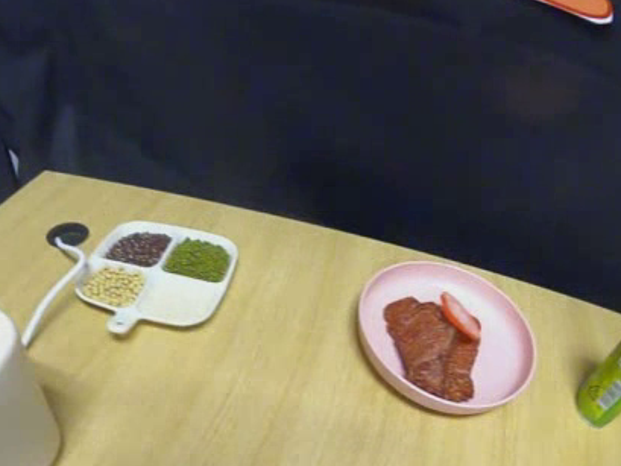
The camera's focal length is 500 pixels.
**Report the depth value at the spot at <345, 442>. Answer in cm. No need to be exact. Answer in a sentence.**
Looking through the camera, the spot at <345, 442> is about 38 cm away.

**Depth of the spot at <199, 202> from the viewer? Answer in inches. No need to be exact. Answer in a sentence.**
The spot at <199, 202> is at a depth of 26 in.

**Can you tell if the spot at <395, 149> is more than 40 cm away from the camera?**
Yep.

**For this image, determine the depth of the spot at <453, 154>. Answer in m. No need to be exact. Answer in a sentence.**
Along the camera's viewing axis, the spot at <453, 154> is 0.64 m out.

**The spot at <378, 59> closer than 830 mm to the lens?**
Yep.

